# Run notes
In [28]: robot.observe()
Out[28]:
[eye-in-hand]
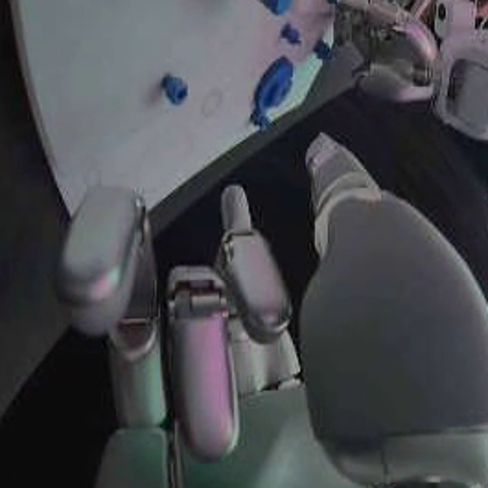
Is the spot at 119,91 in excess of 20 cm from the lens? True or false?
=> False
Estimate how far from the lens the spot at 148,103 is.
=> Looks like 15 cm.
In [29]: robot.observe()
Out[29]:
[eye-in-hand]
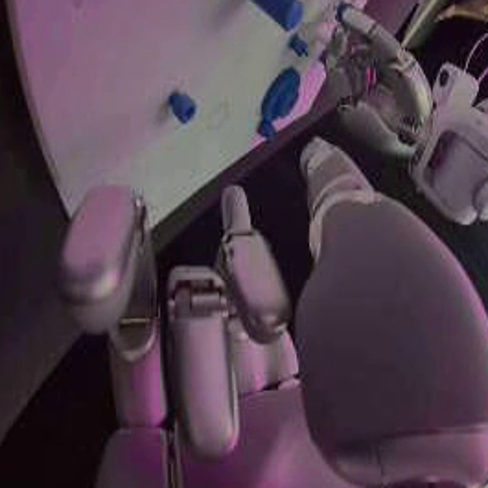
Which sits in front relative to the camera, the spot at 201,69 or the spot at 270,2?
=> It looks like the spot at 270,2 is nearer.
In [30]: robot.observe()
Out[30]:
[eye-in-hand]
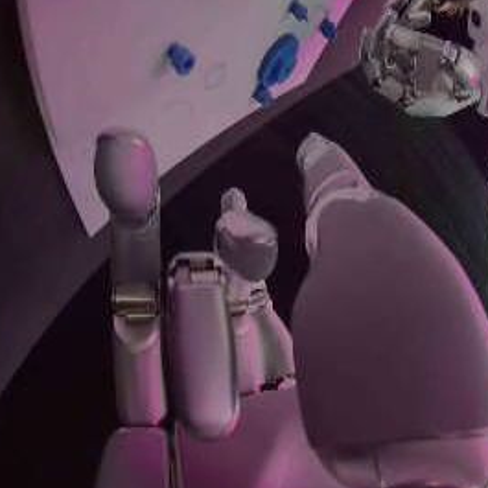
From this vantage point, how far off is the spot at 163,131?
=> Somewhere near 20 cm.
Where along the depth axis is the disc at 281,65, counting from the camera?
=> Looks like 25 cm.
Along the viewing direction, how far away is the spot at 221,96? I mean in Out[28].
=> I'd say 22 cm.
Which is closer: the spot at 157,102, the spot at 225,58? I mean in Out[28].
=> The spot at 157,102, it seems.
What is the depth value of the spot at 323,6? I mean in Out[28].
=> Roughly 21 cm from the viewpoint.
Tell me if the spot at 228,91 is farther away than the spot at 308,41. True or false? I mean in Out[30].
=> False
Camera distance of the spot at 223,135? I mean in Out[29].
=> It's 25 cm away.
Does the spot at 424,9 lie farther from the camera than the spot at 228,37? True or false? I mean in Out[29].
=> True
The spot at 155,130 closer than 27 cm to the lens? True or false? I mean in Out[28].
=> True
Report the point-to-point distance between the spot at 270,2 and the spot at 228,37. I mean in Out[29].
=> My estimate is 4 cm.
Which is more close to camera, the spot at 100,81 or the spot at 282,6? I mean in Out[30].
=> The spot at 100,81 is nearer.
